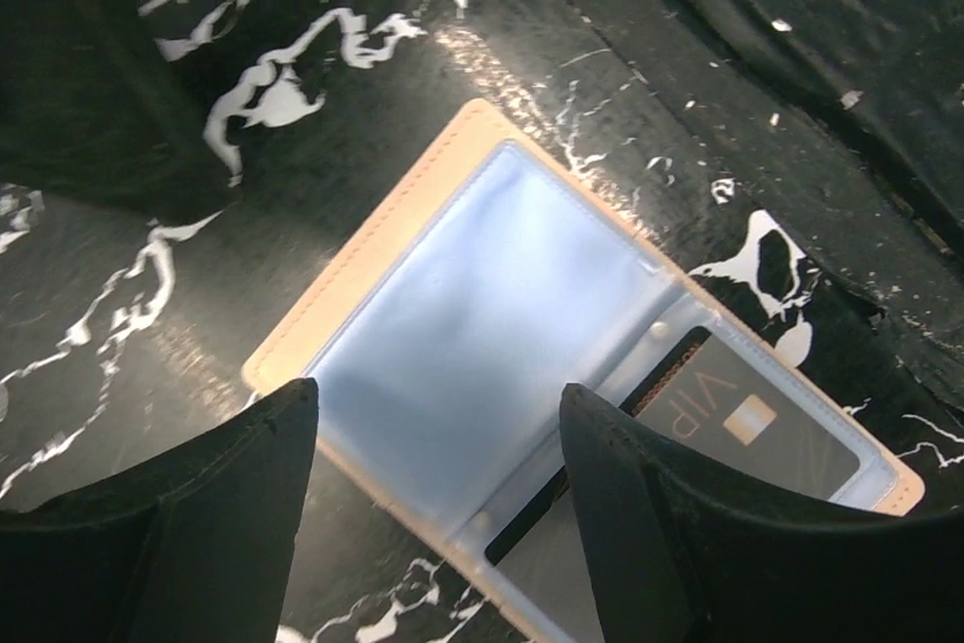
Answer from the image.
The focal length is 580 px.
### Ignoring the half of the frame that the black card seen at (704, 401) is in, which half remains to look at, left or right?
Left.

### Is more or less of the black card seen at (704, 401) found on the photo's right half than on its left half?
More.

